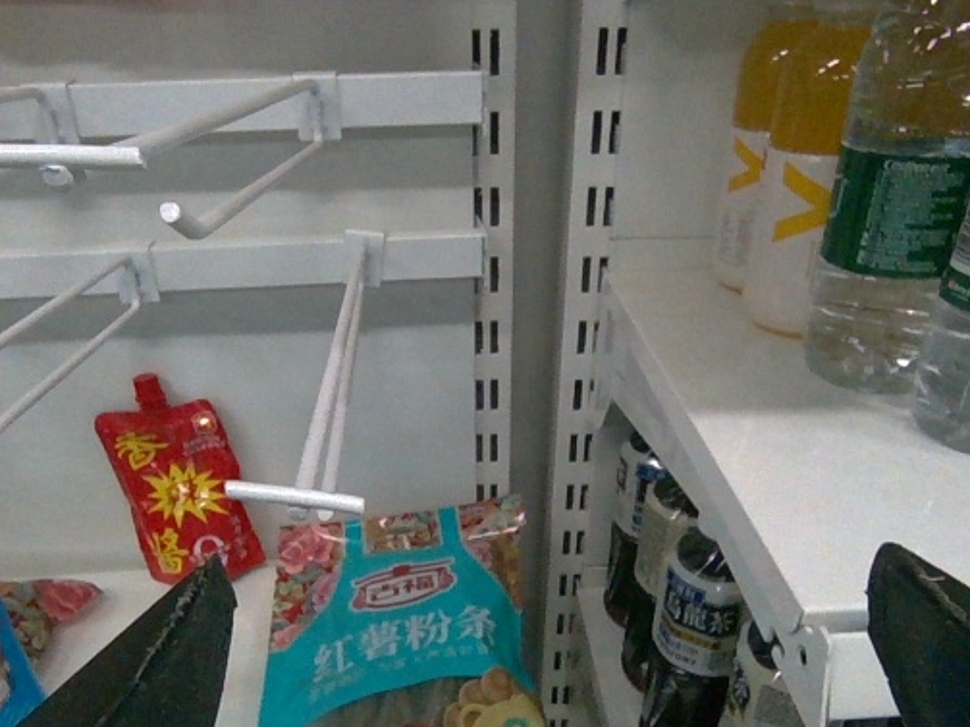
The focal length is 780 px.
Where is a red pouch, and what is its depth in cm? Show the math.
Location: (176, 500)
Edge pixels: (127, 499), (235, 458)
Apparent size = √((235 - 127)² + (499 - 458)²) = 116 px
Real size ≈ 8.8 cm
Distance from the camera = focal length × real size / apparent size = 780 × 8.8 / 116 = 59.2 cm
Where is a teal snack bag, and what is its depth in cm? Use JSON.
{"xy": [423, 714], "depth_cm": 44.8}
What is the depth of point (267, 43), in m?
0.452
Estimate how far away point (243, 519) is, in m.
0.612
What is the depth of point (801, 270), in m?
0.421
